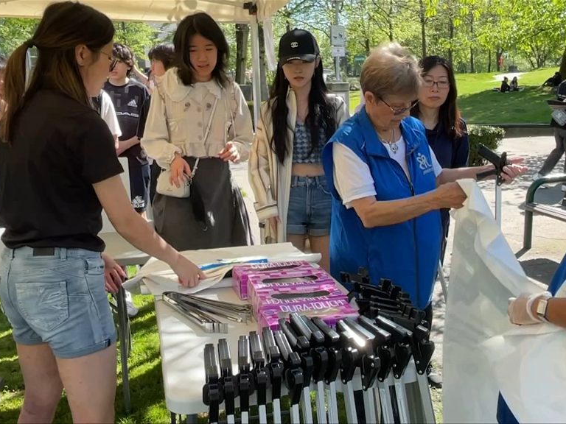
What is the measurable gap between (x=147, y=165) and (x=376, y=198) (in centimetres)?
288

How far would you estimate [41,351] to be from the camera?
74.7 inches

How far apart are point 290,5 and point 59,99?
19.1 metres

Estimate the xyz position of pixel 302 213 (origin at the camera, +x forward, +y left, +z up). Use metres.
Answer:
(2.93, -0.10, -0.01)

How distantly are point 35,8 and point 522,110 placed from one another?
18069 millimetres

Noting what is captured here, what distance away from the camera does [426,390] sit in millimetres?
1438

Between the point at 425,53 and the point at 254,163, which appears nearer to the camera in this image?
the point at 254,163

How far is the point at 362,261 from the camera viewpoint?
2103mm

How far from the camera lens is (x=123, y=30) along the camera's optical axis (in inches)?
780

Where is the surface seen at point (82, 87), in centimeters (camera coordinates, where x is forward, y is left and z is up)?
(173, 58, 36)

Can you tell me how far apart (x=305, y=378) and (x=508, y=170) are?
3.43 ft

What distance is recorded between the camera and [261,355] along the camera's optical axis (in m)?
1.33

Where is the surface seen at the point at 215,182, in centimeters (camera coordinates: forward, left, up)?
(303, 34, 15)

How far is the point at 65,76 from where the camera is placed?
1684 millimetres

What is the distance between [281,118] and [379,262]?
114 cm

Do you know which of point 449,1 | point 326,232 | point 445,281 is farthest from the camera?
point 449,1

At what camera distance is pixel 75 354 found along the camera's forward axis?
5.72ft

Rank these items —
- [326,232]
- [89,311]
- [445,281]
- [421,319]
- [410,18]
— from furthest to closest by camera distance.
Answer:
1. [410,18]
2. [445,281]
3. [326,232]
4. [89,311]
5. [421,319]

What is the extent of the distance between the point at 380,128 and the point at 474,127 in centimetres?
789

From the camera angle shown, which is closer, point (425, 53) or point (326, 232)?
point (326, 232)

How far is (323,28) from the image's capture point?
20.7m

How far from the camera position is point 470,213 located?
1.59 meters

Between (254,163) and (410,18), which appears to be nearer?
(254,163)
